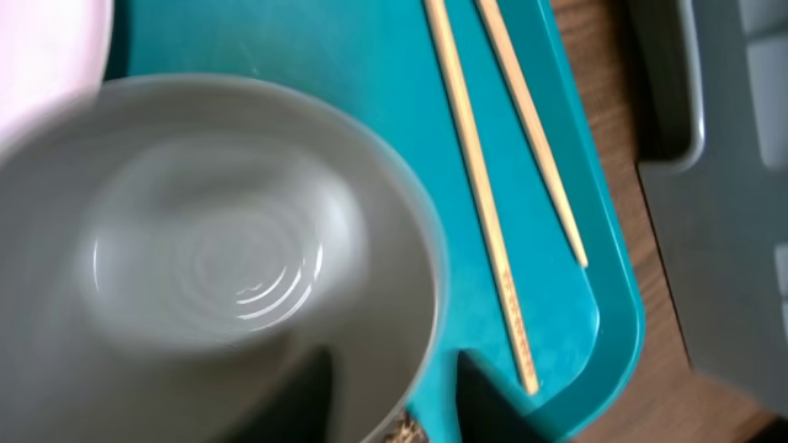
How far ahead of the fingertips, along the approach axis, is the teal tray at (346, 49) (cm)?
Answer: 8.7 cm
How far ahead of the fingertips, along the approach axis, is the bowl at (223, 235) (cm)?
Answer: 4.8 cm
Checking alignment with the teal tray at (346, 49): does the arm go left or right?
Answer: left
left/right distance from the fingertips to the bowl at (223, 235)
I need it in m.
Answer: left: 0.057 m
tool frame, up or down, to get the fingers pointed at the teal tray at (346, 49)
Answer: up
